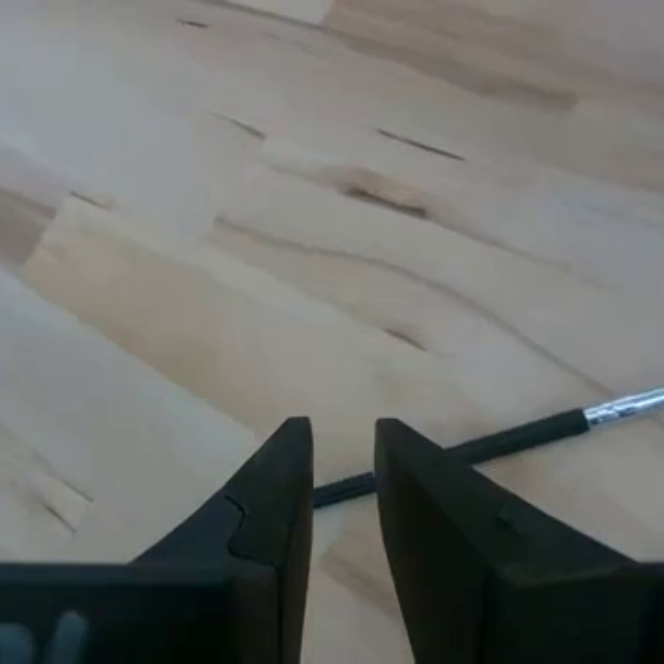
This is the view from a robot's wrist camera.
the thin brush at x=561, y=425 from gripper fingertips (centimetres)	7
